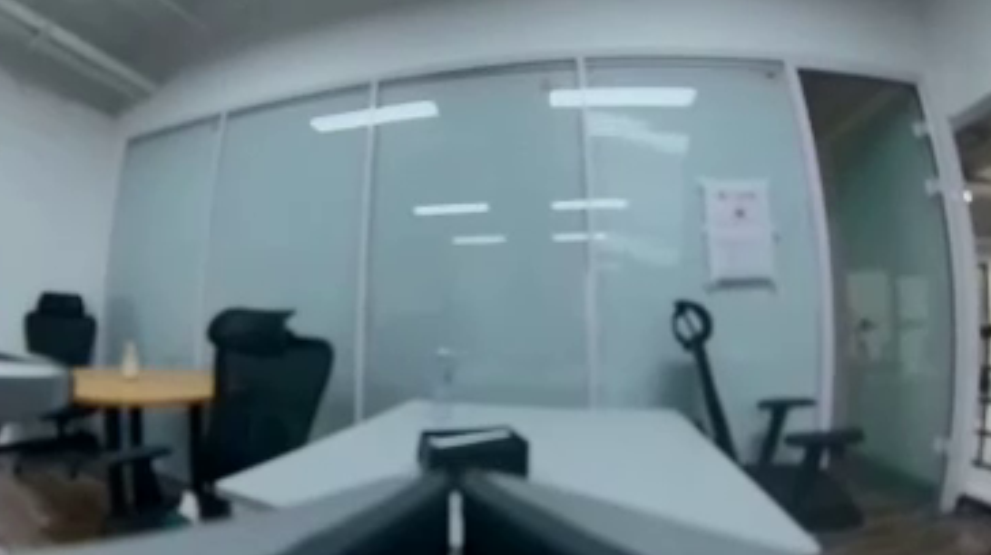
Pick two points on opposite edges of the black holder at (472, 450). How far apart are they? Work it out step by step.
Physical size ≈ 21.7 cm
Edges: (417, 450), (529, 450)
Apparent size = 529 − 417 = 112 px
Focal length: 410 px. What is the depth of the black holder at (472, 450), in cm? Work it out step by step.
Distance from the camera = focal length × physical size ÷ apparent size = 410 × 21.7 ÷ 112 = 79.4 cm
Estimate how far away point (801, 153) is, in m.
1.55
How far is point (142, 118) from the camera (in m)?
2.66
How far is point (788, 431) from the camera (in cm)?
146.2
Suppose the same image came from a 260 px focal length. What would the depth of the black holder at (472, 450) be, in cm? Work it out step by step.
Distance from the camera = focal length × physical size ÷ apparent size = 260 × 21.7 ÷ 112 = 50.4 cm
